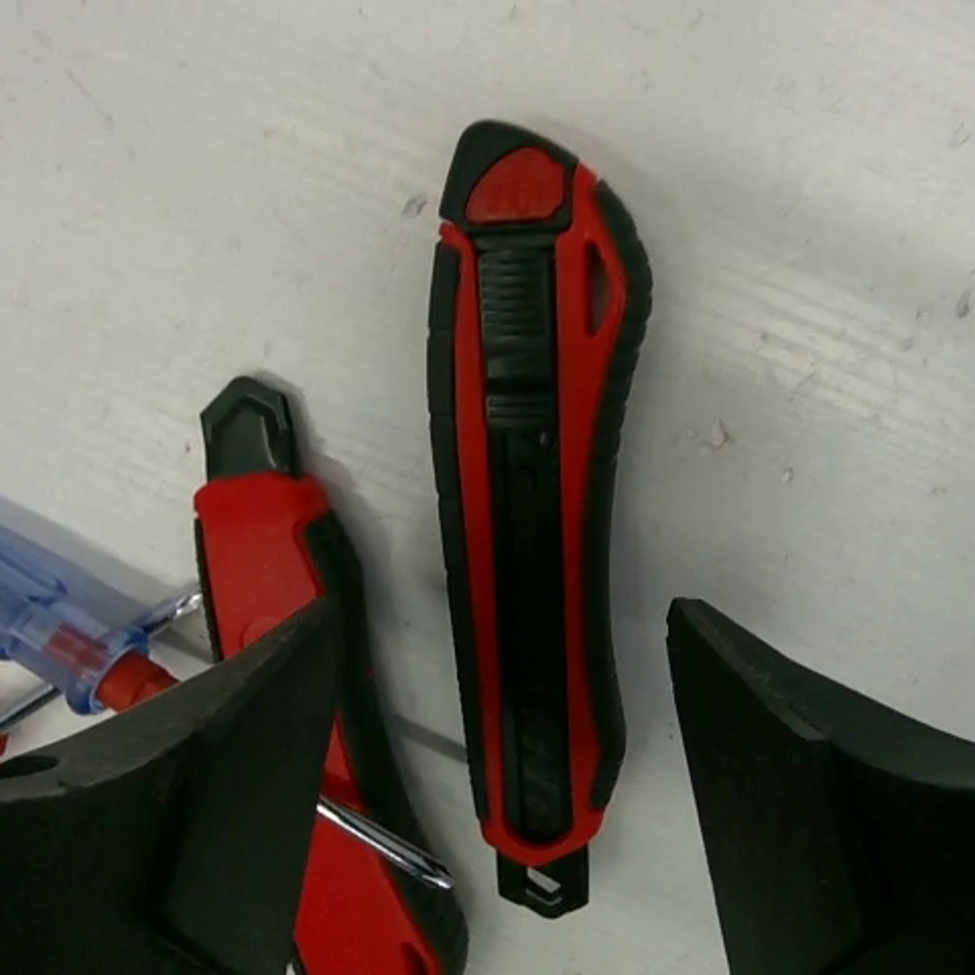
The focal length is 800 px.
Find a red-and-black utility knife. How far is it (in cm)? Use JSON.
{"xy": [541, 283], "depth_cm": 13.9}
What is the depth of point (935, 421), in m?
0.152
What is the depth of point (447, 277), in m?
0.142
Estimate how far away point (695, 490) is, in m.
0.161
